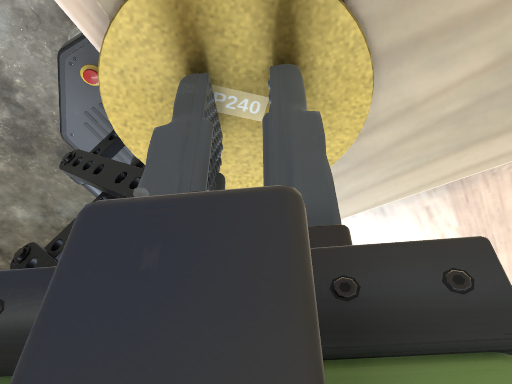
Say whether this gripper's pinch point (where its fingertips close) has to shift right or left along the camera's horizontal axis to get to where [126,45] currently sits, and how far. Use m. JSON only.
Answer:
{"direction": "left", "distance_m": 0.039}

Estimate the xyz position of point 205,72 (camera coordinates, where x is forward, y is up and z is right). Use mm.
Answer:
(149, 42, -18)

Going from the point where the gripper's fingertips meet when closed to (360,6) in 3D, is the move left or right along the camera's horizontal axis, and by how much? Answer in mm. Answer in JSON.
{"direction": "right", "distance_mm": 37}

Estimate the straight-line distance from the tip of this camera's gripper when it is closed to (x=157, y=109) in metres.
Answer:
0.033

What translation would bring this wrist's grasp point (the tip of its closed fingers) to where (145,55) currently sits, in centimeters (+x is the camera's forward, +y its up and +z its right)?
(-1.0, 1.4, -3.3)

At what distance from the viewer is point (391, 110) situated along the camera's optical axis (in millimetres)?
162

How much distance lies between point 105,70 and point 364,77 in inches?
3.57

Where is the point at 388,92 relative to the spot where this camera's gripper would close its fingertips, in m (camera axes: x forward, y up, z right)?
(0.002, 0.004, 0.053)

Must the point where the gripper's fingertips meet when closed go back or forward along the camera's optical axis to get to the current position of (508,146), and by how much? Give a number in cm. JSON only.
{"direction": "forward", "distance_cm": 2.0}

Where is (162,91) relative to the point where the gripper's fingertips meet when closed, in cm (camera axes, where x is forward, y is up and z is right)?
(0.0, 0.4, -3.0)

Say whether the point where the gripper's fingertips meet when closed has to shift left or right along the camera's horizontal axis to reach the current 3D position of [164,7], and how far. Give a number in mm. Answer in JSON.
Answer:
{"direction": "left", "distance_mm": 24}

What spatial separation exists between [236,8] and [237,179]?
73 millimetres

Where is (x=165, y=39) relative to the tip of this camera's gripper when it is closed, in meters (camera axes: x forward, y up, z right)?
(-0.014, 0.018, -0.026)

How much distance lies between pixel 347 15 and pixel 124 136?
94 mm

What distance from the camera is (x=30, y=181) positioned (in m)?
1.421

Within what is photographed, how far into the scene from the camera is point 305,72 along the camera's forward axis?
149 millimetres

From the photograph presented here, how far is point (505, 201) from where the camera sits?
22.3 cm

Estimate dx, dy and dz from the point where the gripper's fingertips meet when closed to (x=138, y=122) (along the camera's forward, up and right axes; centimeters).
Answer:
(0.9, -0.5, -4.1)

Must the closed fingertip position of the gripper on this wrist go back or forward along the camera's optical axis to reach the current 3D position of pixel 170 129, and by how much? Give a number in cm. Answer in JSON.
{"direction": "back", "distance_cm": 3.2}

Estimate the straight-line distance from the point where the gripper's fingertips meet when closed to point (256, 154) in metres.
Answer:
0.027
